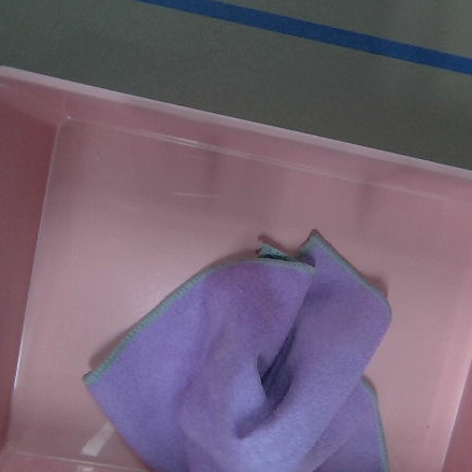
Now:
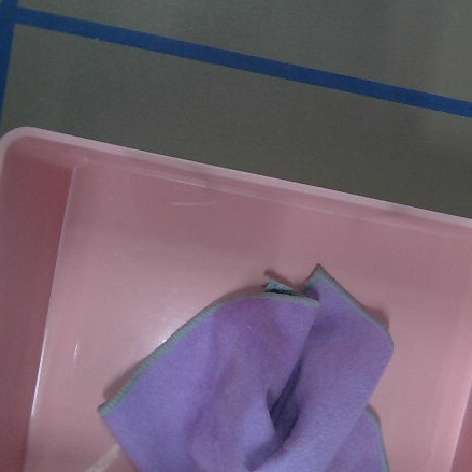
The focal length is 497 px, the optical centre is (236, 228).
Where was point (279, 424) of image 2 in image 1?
[270, 391]
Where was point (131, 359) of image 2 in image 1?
[119, 327]
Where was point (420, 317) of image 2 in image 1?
[420, 286]
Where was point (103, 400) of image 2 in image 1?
[89, 369]
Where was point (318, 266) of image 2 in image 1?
[315, 231]
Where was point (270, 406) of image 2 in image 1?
[261, 373]
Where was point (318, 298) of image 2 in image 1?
[314, 264]
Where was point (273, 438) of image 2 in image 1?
[264, 404]
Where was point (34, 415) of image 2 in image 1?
[18, 384]
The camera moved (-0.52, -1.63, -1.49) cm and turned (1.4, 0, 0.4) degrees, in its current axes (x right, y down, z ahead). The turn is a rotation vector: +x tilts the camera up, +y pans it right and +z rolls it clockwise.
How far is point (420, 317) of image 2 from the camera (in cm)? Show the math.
In image 1: (420, 286)
Lens distortion: small
Without the rotation = (420, 286) rotated by (-1.4, 0, -0.4) degrees = (421, 297)
Shift in y = 297 − 317 = -20 px
Pixels from centre = 297 − 228 = 69 px
Depth = (focal length × move down − pixels from centre × move ahead) ÷ shift = (497 × (-1.63) − 69 × (-1.49)) ÷ (-20) = (-810.11 − (-102.81)) ÷ (-20) = -707.3 ÷ (-20) = 35.4 cm
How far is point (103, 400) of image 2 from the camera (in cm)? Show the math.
In image 1: (89, 369)
Lens distortion: small
Without the rotation = (89, 369) rotated by (-1.4, 0, -0.4) degrees = (89, 383)
Shift in y = 383 − 400 = -17 px
Pixels from centre = 383 − 228 = 155 px
Depth = (focal length × move down − pixels from centre × move ahead) ÷ shift = (497 × (-1.63) − 155 × (-1.49)) ÷ (-17) = (-810.11 − (-230.95)) ÷ (-17) = -579.16 ÷ (-17) = 34.1 cm
